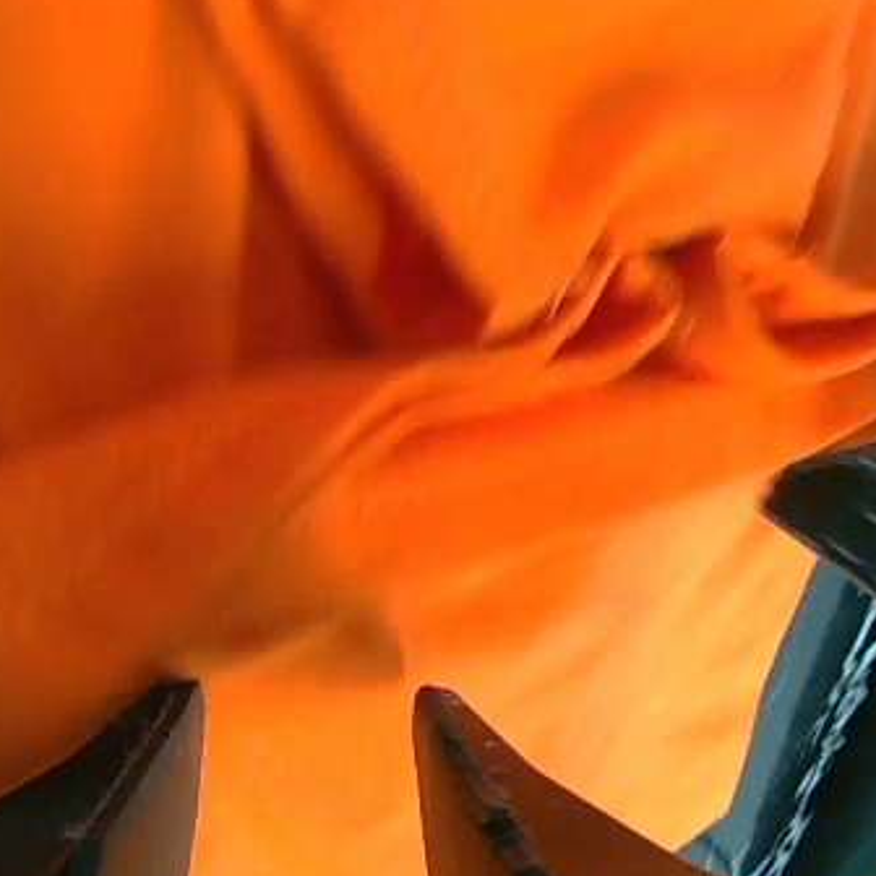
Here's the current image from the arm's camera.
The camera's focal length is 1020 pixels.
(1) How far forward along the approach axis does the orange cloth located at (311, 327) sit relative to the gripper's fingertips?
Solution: 0.023 m.
